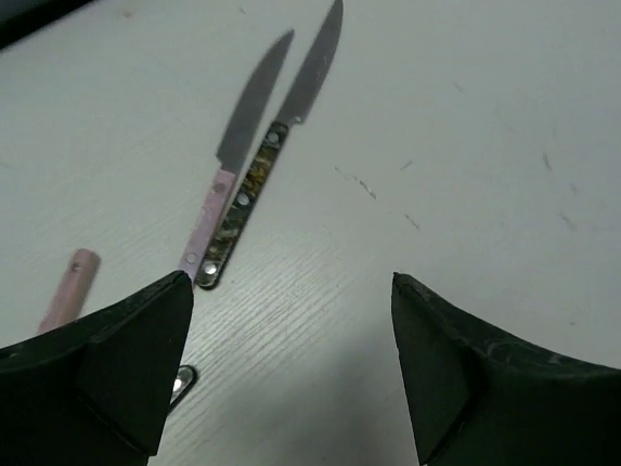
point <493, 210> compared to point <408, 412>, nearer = point <408, 412>
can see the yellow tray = no
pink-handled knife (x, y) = <221, 182>
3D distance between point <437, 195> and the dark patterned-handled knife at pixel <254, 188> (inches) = 4.6
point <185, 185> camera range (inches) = 10.4
